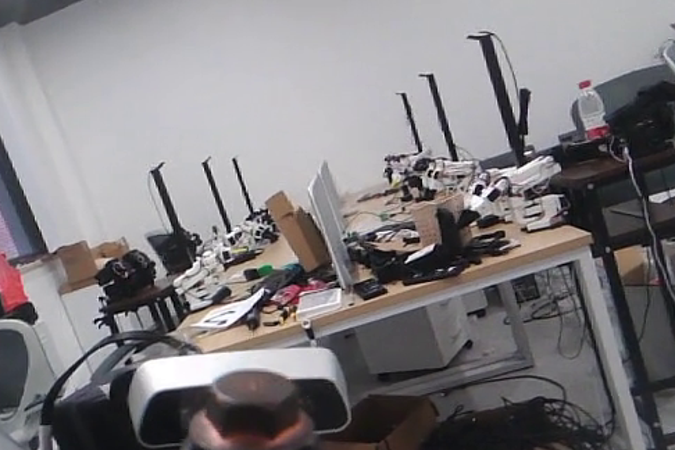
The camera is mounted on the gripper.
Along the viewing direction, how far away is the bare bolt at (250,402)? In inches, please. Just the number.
4.1
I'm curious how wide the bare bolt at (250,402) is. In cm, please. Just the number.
1.4
